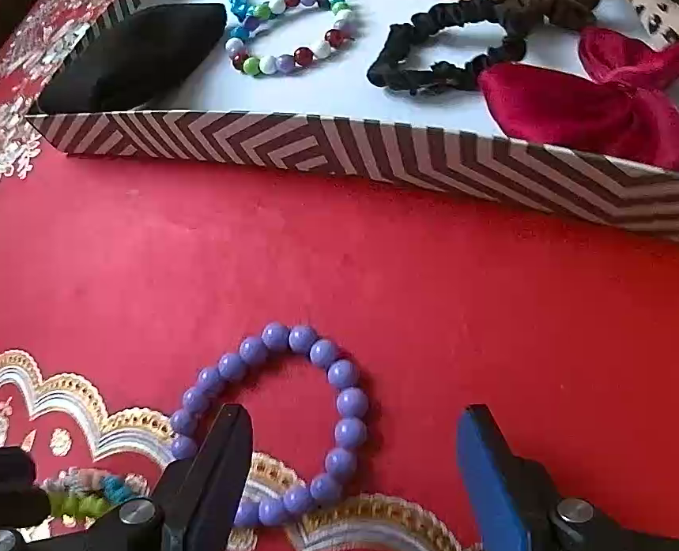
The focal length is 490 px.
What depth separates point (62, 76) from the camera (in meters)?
0.200

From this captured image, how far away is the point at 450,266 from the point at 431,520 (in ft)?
0.272

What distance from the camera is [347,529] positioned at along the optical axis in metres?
0.133

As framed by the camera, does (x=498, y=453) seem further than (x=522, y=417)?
No

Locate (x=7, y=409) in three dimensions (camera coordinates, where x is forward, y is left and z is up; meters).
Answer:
(0.185, 0.157, -0.061)

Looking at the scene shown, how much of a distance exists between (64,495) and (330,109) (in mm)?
194

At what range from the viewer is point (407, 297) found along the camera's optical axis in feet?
0.528

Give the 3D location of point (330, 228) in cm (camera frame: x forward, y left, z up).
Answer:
(18.0, 0.4, 1.7)

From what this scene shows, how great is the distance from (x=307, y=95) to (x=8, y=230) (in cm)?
19.0

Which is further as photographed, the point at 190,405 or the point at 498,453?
the point at 190,405

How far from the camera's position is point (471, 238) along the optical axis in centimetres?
16.4

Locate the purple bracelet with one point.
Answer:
(350, 429)

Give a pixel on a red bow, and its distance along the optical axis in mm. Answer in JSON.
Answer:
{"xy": [594, 104], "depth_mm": 149}

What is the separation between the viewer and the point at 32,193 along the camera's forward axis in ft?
0.807

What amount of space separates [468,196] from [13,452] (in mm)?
192

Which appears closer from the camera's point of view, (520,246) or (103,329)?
(520,246)

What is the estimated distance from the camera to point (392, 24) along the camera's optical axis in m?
0.206

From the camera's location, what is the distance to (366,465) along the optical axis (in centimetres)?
14.1

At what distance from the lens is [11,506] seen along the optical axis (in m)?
0.116
